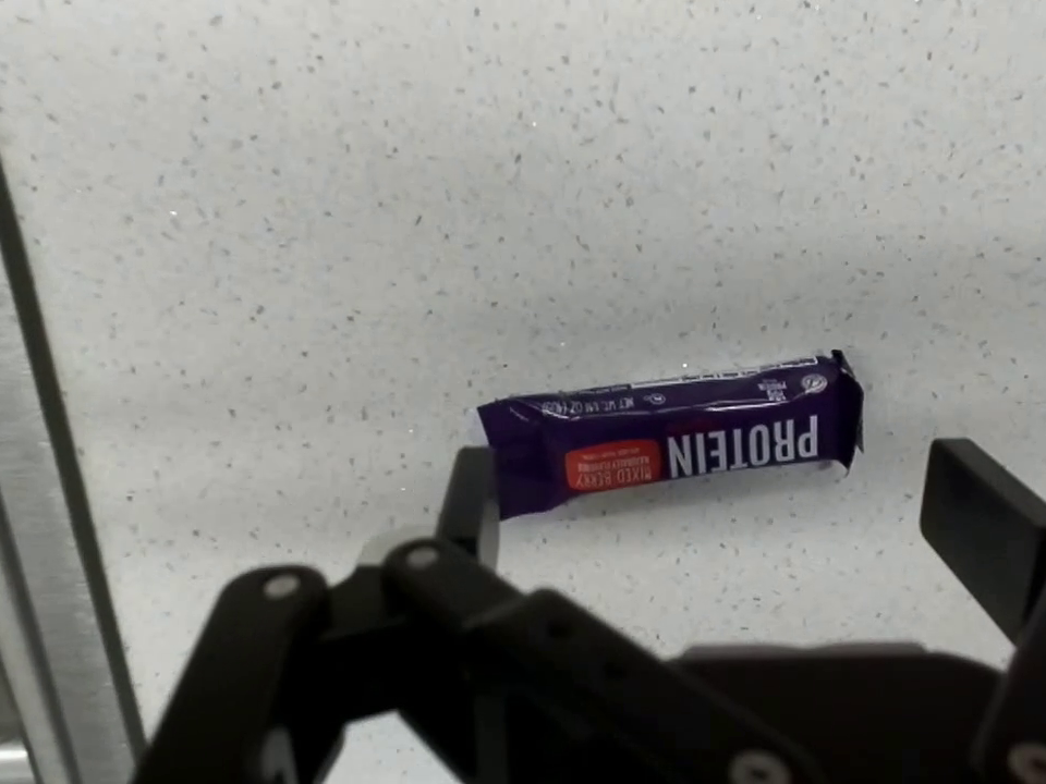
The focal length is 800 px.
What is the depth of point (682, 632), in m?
0.345
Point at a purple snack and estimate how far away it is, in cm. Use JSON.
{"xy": [599, 439], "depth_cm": 29.0}
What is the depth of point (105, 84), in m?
0.251
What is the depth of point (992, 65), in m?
0.271
